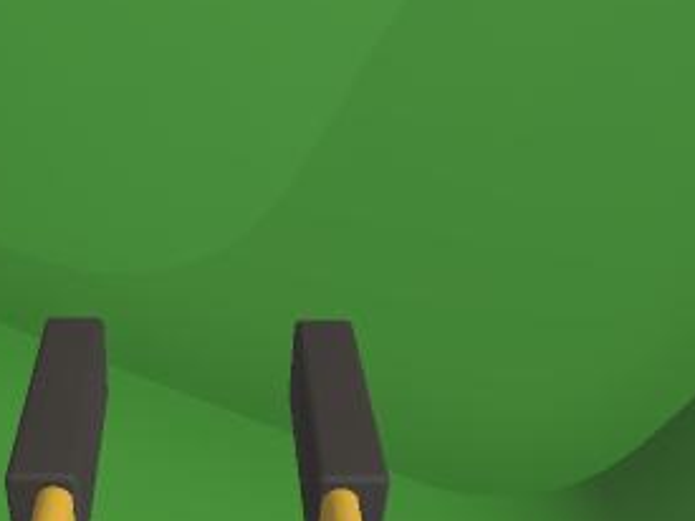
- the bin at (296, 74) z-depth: 19.3 centimeters
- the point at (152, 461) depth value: 22.1 centimeters
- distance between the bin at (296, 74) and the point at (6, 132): 7.0 centimeters
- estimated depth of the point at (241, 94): 19.4 centimeters
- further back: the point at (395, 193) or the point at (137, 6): The point at (395, 193)
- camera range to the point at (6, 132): 19.4 centimeters
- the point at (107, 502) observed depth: 20.3 centimeters
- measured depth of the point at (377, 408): 25.5 centimeters
